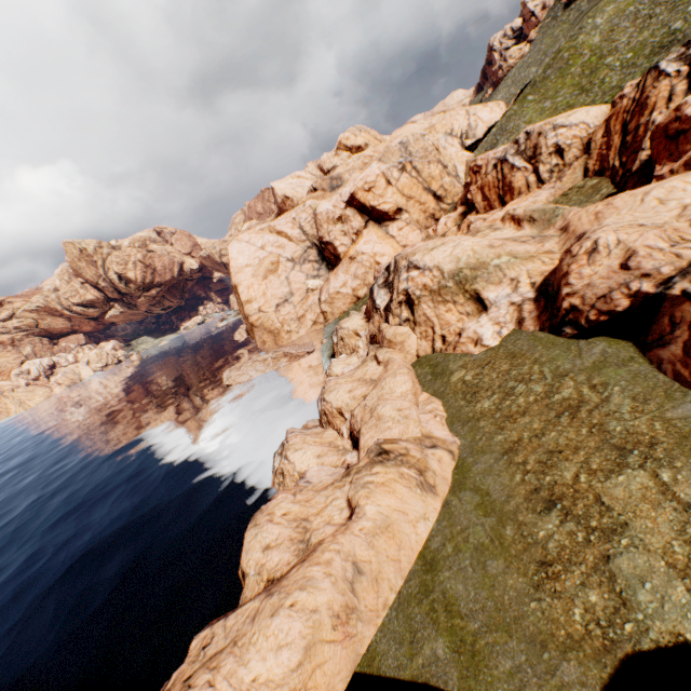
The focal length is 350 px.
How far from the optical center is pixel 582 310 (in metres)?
16.6

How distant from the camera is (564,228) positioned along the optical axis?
85.2ft

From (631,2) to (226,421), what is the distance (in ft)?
309

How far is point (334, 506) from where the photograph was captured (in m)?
13.8

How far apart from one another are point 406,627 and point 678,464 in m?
9.81

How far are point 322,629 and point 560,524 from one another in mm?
7921

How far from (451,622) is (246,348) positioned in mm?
60328

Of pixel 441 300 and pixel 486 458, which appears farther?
pixel 441 300

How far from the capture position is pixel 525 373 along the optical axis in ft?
57.7

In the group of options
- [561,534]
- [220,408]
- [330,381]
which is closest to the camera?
[561,534]

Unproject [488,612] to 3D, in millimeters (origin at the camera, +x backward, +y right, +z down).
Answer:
(-10203, 4225, 7891)

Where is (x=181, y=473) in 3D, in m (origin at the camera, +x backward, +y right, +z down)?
(-29.66, -14.04, 10.98)

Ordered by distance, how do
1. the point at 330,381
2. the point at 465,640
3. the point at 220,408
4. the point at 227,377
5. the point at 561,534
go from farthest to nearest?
the point at 227,377 > the point at 220,408 > the point at 330,381 > the point at 561,534 > the point at 465,640

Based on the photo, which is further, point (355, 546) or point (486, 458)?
point (486, 458)

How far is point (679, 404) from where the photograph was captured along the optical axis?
11.8 m

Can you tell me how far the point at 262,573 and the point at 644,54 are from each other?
255 feet

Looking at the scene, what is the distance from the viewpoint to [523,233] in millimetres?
31141

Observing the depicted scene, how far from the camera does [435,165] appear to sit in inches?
2382

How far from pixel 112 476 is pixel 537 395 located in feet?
128

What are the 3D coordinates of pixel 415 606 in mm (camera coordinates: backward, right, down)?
(-11664, 2351, 8803)

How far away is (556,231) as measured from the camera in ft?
87.4

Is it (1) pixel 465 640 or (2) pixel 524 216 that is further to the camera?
(2) pixel 524 216

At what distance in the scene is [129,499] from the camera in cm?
2911
